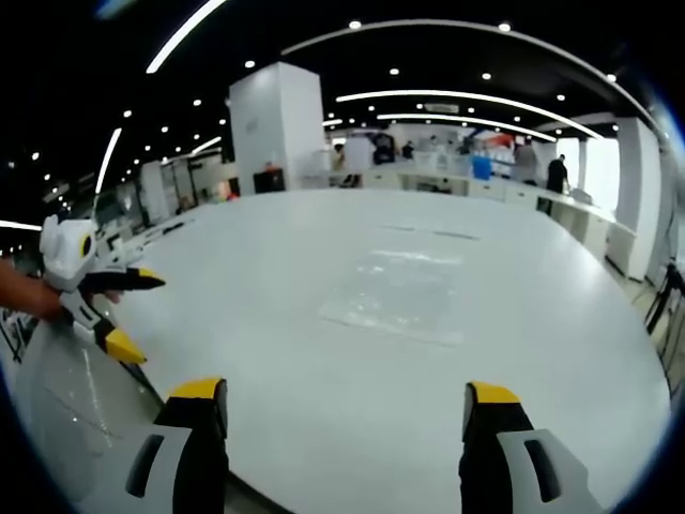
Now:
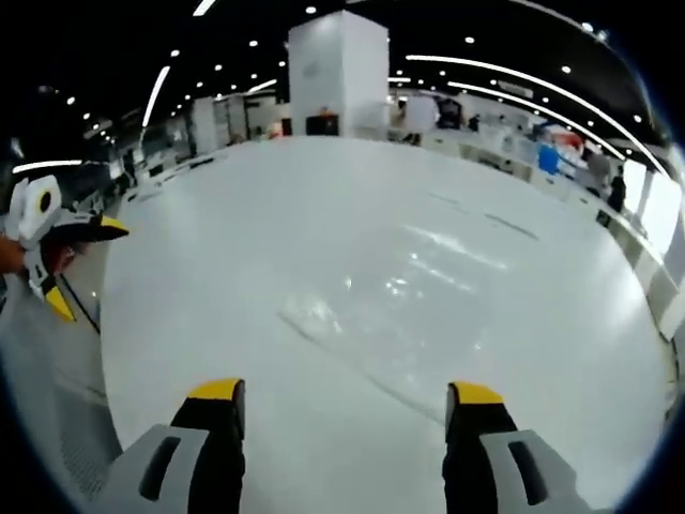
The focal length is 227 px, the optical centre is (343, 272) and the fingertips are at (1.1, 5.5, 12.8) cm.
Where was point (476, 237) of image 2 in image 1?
[430, 252]
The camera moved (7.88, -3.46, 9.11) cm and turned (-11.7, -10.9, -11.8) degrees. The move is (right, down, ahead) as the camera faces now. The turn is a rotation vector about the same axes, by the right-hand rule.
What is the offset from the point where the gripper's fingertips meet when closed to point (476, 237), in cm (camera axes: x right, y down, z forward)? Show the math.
In image 1: (430, 252)
Lens distortion: too large to triangulate
Depth by eye ≈ 28.6 cm
Right of the camera ≈ 19.3 cm
Down from the camera ≈ -5.2 cm
Offset = (right, down, depth) − fingertips = (19.3, -5.2, 28.6) − (1.1, 5.5, 12.8) = (18.2, -10.7, 15.8) cm
Between the fingers? no
